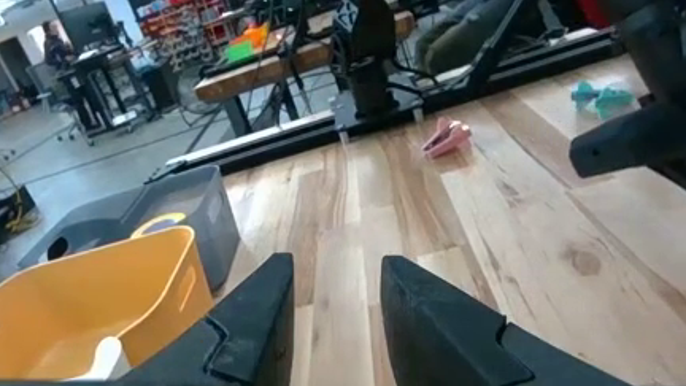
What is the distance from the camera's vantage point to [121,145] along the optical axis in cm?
464.5

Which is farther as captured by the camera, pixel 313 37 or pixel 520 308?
pixel 313 37

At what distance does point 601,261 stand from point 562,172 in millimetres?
143

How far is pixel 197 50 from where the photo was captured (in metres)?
4.783

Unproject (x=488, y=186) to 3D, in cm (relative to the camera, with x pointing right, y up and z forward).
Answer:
(13.8, 0.6, 50.9)

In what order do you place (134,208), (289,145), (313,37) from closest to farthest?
(134,208) < (289,145) < (313,37)

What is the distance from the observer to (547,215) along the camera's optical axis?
0.436 meters

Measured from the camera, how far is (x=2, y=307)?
1.411ft

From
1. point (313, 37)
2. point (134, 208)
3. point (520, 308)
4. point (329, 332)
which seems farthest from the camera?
point (313, 37)

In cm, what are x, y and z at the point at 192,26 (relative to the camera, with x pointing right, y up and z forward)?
(-140.7, 156.0, 470.5)

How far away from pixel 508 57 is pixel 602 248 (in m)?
0.482

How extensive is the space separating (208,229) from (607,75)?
52.8 centimetres

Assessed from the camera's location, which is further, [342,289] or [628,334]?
[342,289]

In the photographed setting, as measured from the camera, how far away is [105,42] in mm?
4749

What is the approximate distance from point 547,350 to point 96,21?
5.422 meters

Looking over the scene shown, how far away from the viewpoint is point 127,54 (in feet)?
15.625

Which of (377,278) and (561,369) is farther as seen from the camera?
(377,278)

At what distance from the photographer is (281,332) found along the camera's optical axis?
0.268ft

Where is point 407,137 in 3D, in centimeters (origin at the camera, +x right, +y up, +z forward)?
(8.3, 7.3, 69.0)

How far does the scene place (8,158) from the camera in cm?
443.2

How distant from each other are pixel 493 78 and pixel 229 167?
407 millimetres

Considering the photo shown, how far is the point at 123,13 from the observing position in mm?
4772

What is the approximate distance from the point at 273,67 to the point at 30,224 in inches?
112.67
